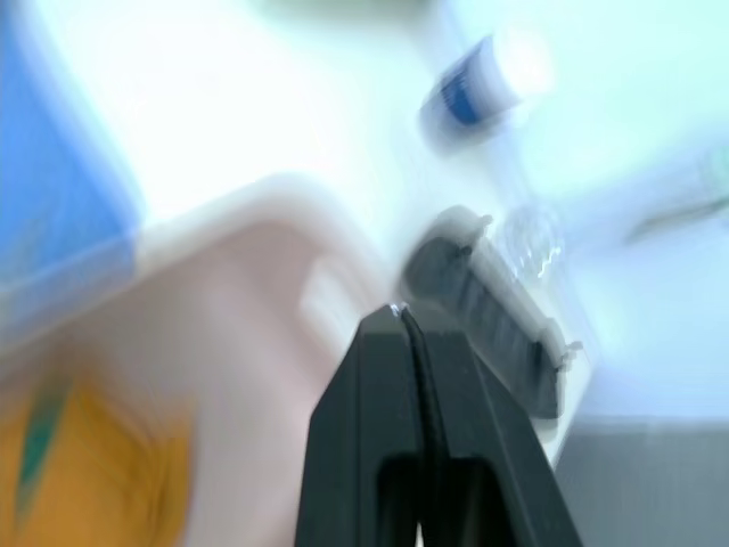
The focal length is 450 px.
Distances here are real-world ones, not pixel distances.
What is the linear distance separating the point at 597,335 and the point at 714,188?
0.800 ft

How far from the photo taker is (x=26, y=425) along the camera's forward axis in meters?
0.172

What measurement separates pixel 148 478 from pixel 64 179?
0.464 ft

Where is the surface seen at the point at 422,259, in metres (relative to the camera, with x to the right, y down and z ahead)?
(0.046, -0.011, 0.362)

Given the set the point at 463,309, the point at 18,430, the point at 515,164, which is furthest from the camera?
the point at 515,164

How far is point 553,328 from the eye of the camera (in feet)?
1.616

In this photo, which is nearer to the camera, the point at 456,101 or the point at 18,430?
the point at 18,430

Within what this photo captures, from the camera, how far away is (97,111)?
23.2 centimetres

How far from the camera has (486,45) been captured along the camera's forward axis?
0.385 meters

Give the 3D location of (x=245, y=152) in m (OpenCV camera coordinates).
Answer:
(-0.077, -0.078, 0.286)

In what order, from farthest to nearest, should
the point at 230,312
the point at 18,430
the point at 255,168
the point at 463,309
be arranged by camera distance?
the point at 463,309, the point at 255,168, the point at 230,312, the point at 18,430

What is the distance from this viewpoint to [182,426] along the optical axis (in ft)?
0.700

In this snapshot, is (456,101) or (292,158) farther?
(456,101)

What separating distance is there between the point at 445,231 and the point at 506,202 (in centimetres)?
15.4

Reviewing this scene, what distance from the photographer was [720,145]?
0.396 m

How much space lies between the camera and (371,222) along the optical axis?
346mm

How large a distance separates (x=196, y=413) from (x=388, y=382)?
18.4cm

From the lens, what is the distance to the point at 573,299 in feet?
1.779

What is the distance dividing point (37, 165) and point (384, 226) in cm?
22.7

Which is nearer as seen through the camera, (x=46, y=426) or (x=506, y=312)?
(x=46, y=426)

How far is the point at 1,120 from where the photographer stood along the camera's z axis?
0.195 metres

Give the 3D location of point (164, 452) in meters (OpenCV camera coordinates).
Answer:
(-0.092, 0.083, 0.204)

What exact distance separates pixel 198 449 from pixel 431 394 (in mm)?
189
